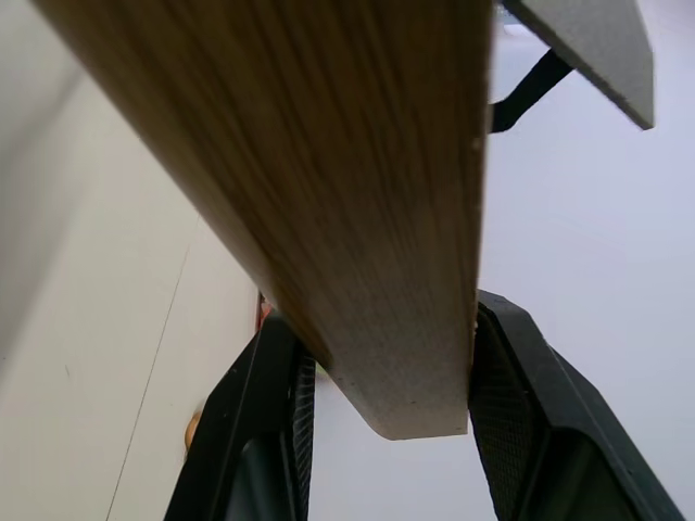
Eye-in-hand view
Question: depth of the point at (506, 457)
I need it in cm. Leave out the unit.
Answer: 6.5

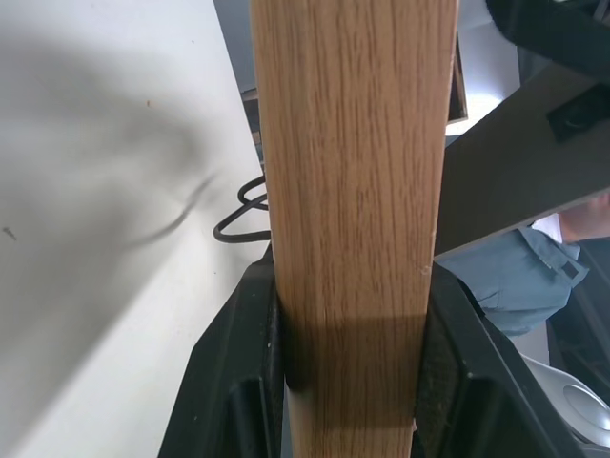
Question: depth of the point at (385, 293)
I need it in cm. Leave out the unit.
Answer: 6.7

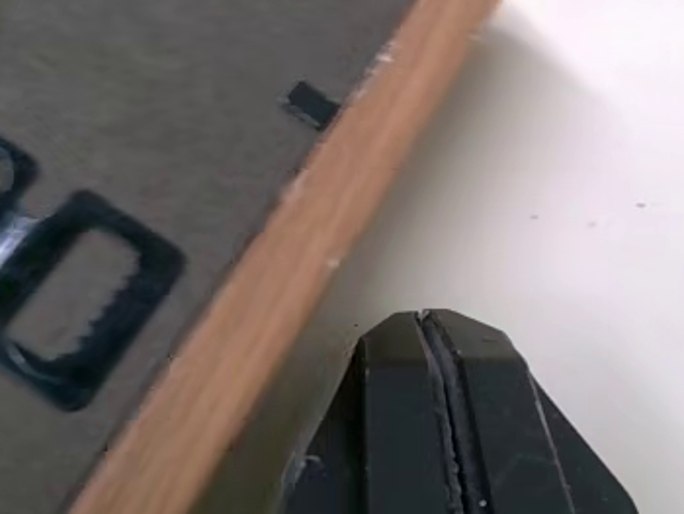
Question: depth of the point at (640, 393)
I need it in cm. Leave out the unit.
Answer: 10.8

